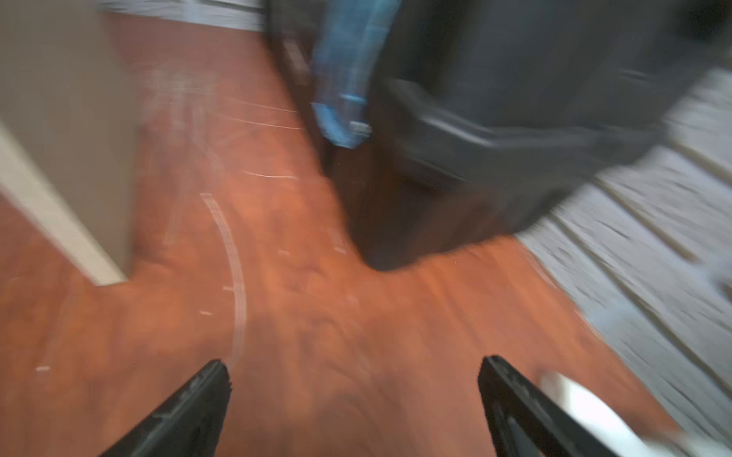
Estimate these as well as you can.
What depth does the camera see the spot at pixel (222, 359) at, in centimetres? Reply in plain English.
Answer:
About 12.5 centimetres.
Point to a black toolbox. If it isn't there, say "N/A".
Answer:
(521, 96)
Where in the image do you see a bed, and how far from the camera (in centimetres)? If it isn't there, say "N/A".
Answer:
N/A
